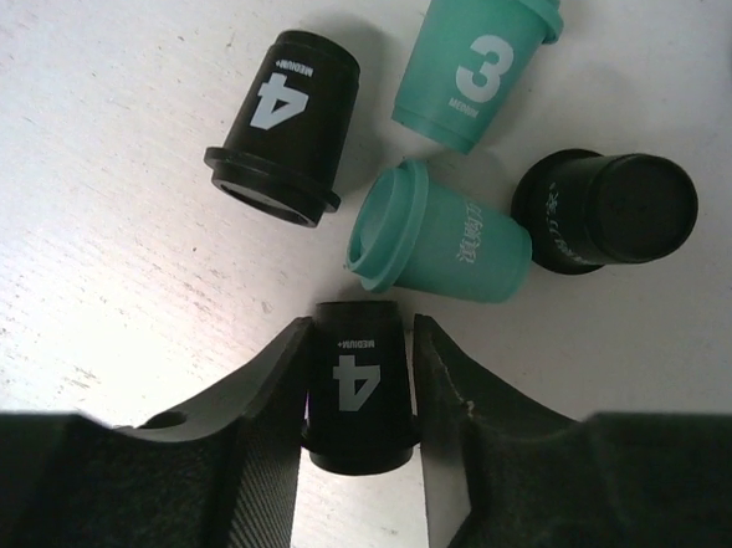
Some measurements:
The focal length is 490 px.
Q1. What's the camera's distance to the point at (651, 183)? Spell it out.
A1. eleven centimetres

Q2. I need to know: is the point at (645, 364) over 9 centimetres from the camera?
A2. yes

Q3. Who's farther from the camera here, the point at (517, 232) or the point at (420, 308)?
A3. the point at (420, 308)

